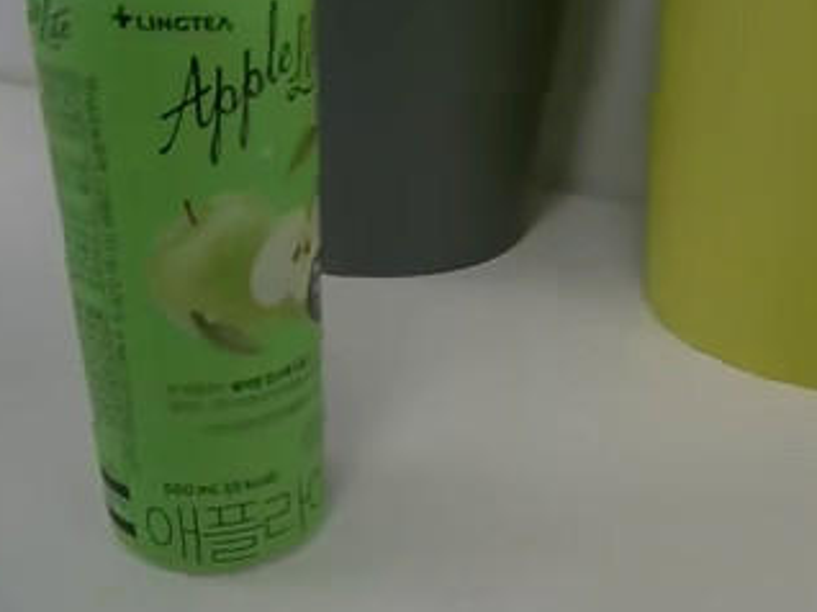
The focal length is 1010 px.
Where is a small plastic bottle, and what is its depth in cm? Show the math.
Location: (170, 37)
Endpoints: (48, 130), (318, 114)
Size in pixels = sqrt((318 - 48)^2 + (130 - 114)^2) = 270 px
Physical size: about 5.9 cm
Distance = focal length * physical size / size in pixels = 1010 * 5.9 / 270 = 22.1 cm
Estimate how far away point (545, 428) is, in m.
0.369
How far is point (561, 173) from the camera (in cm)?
58.1
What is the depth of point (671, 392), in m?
0.399
